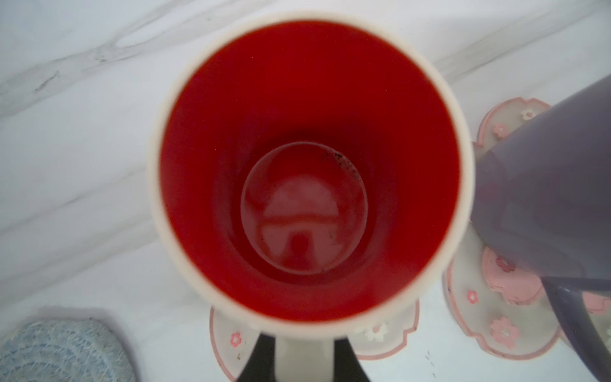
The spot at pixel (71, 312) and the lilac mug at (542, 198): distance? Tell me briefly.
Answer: Just about 24.9 centimetres.
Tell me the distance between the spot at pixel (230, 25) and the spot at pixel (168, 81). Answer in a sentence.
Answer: It's about 6.3 centimetres.
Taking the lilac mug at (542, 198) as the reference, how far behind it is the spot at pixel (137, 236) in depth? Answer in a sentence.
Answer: That's about 4.6 centimetres.
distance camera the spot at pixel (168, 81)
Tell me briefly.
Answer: Approximately 16.0 centimetres.
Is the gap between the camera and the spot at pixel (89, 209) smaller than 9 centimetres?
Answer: No.
